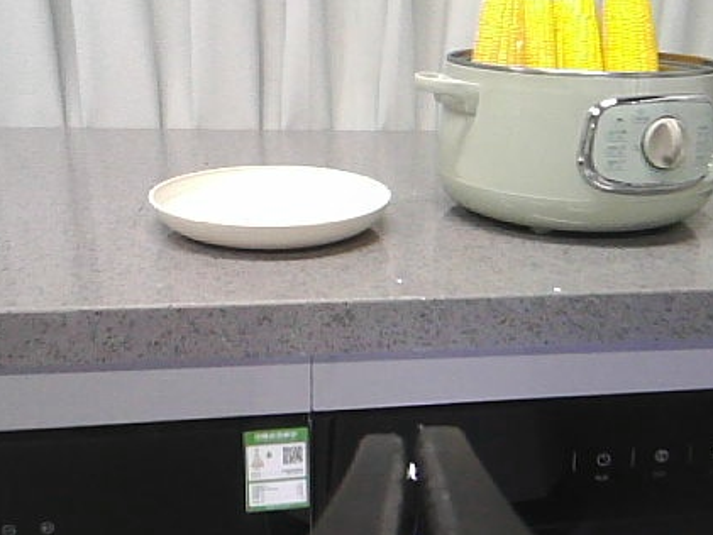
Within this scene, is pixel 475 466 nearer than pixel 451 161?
Yes

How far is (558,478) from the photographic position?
63.3 centimetres

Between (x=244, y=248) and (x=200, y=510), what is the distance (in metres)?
0.194

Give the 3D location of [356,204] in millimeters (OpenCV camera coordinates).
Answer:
(0, -56, 735)

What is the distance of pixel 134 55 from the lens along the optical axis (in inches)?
43.94

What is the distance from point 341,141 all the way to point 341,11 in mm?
188

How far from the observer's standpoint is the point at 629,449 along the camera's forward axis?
0.631 meters

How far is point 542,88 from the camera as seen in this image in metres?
0.640

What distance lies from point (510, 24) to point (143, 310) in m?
0.420

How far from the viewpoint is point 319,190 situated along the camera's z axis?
773mm

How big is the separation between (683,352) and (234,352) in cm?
32.4

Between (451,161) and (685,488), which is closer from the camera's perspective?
(685,488)

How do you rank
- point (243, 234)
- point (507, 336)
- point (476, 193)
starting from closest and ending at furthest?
1. point (507, 336)
2. point (243, 234)
3. point (476, 193)

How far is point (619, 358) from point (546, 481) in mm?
112

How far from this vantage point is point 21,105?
3.688 feet

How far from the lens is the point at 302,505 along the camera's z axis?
61.4 cm

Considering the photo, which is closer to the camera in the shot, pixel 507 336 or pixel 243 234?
pixel 507 336

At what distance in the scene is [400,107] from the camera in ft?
3.812

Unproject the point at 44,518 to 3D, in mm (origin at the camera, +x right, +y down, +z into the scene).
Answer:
(-213, 173, 590)

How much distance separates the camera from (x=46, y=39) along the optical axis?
43.40 inches

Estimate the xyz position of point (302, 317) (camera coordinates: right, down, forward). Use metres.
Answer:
(-0.036, 0.033, 0.557)

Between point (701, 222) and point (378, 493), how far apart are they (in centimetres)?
71.1

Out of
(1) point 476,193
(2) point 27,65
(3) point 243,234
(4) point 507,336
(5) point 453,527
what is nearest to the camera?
(5) point 453,527
